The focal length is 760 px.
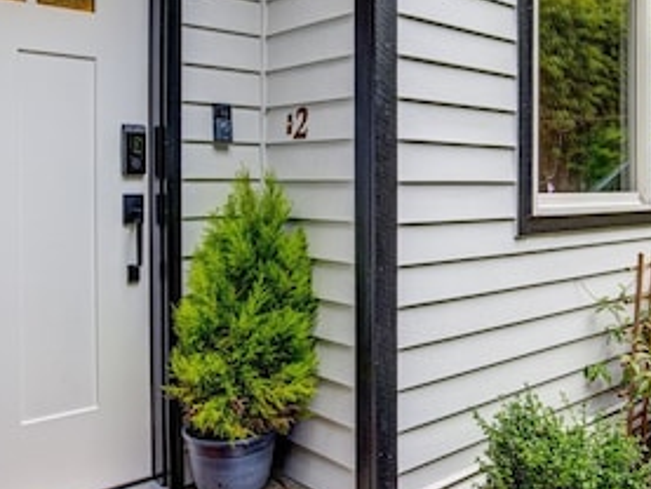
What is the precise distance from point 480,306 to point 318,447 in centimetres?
76

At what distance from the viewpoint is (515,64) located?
9.32ft

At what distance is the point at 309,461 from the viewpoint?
271 cm

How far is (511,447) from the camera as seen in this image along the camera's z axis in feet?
7.71

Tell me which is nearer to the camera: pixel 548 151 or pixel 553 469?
pixel 553 469

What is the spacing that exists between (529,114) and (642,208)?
100cm

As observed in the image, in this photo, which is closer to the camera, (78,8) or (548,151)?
(78,8)

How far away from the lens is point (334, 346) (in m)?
2.58

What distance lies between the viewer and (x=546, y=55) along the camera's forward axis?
10.1 feet

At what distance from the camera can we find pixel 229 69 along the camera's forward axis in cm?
280

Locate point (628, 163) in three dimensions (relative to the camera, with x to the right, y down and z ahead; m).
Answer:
(1.49, -0.40, 3.51)

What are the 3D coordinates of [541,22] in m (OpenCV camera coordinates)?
(0.90, -0.92, 3.02)

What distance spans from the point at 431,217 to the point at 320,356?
608mm

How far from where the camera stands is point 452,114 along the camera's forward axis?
8.58 feet

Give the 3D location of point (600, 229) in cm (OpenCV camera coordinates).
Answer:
(124, -7, 325)

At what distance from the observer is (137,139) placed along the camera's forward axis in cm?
269

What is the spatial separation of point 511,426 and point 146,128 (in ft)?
5.21

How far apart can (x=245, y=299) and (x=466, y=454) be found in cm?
98

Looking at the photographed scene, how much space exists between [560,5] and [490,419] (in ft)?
5.83

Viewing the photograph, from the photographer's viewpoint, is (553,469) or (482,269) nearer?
(553,469)

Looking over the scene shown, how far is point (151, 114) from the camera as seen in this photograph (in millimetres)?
2709
